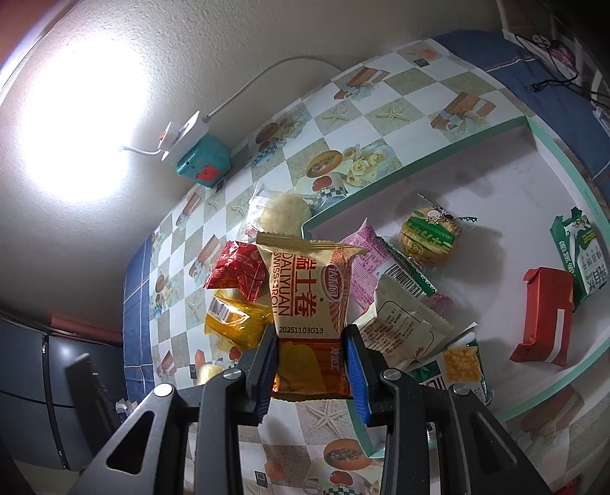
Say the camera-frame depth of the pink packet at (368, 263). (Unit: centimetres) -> 17.9 cm
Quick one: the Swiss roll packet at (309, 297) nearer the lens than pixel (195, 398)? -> no
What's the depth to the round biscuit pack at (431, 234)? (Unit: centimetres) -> 16.9 cm
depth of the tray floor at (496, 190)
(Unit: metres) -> 0.163 m
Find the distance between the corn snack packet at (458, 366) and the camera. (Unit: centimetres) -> 13.2 cm
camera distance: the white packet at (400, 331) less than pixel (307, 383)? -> no
